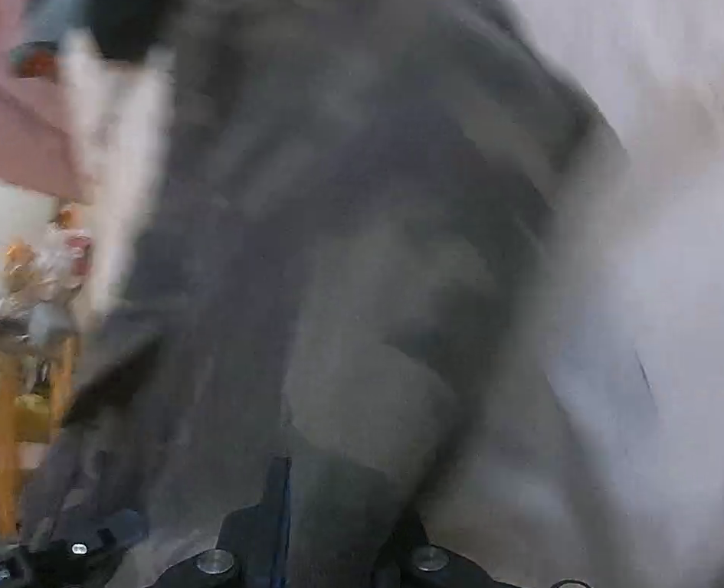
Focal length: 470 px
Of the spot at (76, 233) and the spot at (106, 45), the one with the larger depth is the spot at (76, 233).
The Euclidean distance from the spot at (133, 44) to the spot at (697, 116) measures 62.1 cm.
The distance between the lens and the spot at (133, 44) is 51.2 cm.
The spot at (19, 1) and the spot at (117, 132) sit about 35.0 cm from each other.
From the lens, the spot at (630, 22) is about 17.3 cm away.
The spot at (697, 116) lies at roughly 14.5 cm from the camera.
